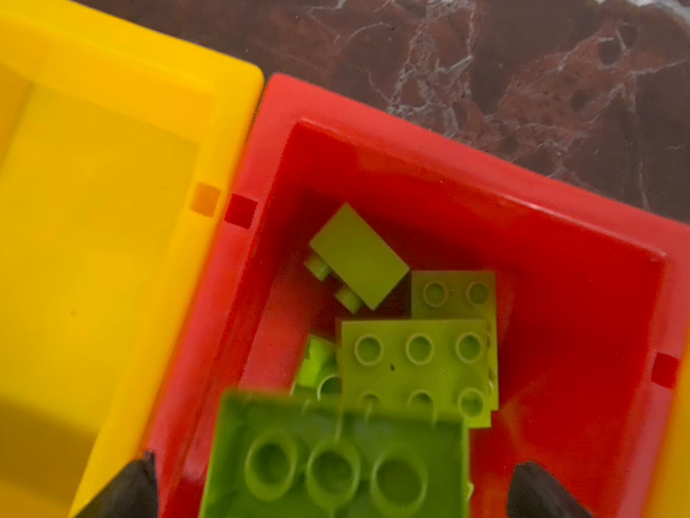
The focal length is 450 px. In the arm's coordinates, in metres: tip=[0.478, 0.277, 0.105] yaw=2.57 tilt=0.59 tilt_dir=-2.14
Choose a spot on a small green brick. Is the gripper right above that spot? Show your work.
Small green brick: pixel (349, 249)
Where the gripper would land: (321, 403)
Offset right in the picture ≈ 0.009 m
Offset up in the picture ≈ 0.050 m
Picture right, in the arm's axes = (cos(yaw), sin(yaw)) = (cos(2.57), sin(2.57)) = (-0.841, 0.541)
Picture up, in the arm's axes = (-sin(yaw), cos(yaw)) = (-0.541, -0.841)
Move = offset right × picture right + offset up × picture up = 0.009 × (-0.841, 0.541) + 0.050 × (-0.541, -0.841) = (-0.035, -0.037) m
Target = tip + move = (0.478, 0.277) + (-0.035, -0.037) = (0.443, 0.240) m
Length of the move = √((-0.035)² + (-0.037)²) = 0.051 m
Lined up (within 0.02 m)? 0.051 ≥ 0.02, so no
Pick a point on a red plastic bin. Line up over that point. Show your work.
Red plastic bin: pixel (601, 266)
Where the gripper would land: (321, 403)
Offset right in the picture ≈ 0.083 m
Offset up in the picture ≈ 0.044 m
Picture right, in the arm's axes = (cos(yaw), sin(yaw)) = (cos(2.57), sin(2.57)) = (-0.841, 0.541)
Picture up, in the arm's axes = (-sin(yaw), cos(yaw)) = (-0.541, -0.841)
Move = offset right × picture right + offset up × picture up = 0.083 × (-0.841, 0.541) + 0.044 × (-0.541, -0.841) = (-0.094, 0.008) m
Target = tip + move = (0.478, 0.277) + (-0.094, 0.008) = (0.384, 0.285) m
Length of the move = √((-0.094)² + 0.008²) = 0.094 m
Lined up before moving (within 0.02 m)? 0.094 ≥ 0.02, so no
